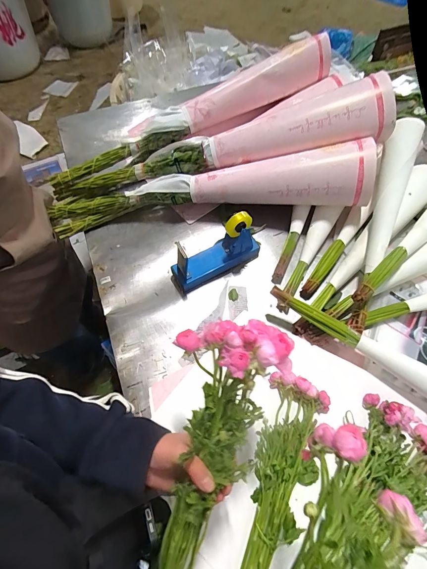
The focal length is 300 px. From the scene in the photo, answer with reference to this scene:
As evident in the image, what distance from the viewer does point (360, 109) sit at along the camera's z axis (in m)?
0.65

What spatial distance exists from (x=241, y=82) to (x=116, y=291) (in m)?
0.61

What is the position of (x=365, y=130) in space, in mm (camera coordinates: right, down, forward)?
(335, -339, 656)

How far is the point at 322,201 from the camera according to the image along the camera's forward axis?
0.68 m

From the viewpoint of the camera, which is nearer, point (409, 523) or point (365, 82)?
point (409, 523)

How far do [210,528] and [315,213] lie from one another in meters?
0.68

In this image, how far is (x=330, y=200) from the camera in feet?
2.22

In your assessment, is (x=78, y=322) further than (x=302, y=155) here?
Yes

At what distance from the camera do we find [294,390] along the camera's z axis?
532 millimetres

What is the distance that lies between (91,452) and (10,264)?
0.49 m

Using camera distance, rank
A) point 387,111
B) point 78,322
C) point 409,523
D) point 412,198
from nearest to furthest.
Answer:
point 409,523
point 387,111
point 412,198
point 78,322

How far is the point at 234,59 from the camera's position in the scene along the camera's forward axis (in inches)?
60.73

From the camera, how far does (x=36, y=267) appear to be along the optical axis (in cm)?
71.9

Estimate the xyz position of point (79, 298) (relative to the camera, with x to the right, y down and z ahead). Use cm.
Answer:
(-45.8, 4.8, 101.1)

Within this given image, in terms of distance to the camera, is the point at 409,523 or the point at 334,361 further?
the point at 334,361

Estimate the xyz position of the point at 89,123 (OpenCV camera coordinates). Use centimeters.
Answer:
(-40.4, -52.7, 97.2)

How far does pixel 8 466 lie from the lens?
8.04 inches

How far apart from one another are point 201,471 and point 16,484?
17.2cm

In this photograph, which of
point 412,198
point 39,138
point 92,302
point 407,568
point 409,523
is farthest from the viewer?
point 39,138

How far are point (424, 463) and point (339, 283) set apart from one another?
34.4cm

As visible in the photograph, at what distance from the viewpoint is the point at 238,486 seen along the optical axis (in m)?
0.49

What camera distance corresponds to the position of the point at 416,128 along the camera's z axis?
0.68m

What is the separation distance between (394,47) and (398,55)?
5.6 cm
